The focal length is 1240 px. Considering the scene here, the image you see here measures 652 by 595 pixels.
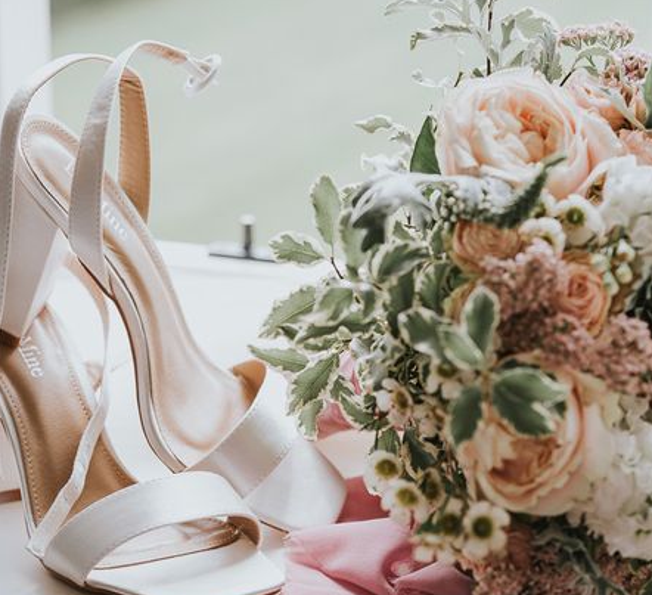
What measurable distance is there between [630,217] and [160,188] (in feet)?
5.84

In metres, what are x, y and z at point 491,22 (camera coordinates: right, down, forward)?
(0.13, -0.21, 0.95)

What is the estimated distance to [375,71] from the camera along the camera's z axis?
93.1 inches

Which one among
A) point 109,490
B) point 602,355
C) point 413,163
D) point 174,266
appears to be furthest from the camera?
point 174,266

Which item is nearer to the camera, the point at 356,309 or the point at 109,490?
the point at 356,309

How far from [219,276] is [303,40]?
3.72 feet

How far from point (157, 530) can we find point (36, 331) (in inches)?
9.2

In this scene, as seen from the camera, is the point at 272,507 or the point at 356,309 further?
the point at 272,507

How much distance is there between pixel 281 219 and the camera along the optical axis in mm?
2465

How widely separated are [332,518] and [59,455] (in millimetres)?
230

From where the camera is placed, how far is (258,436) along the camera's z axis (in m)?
0.99

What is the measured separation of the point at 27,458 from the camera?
1021 mm

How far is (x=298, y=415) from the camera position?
98cm

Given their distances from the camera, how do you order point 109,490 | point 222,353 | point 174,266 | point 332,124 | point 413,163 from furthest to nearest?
point 332,124
point 174,266
point 222,353
point 109,490
point 413,163

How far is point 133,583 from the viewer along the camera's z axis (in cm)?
90

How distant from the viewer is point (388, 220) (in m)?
0.76

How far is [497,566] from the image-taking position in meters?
0.77

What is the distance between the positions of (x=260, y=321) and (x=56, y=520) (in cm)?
40

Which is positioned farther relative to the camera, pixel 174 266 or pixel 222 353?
pixel 174 266

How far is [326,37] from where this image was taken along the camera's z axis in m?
2.43

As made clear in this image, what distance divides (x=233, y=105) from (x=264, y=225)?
0.79ft

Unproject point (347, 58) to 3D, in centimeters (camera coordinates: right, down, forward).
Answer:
(4, -45, 237)

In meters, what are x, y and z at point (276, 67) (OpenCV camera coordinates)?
(-0.10, -0.45, 2.46)
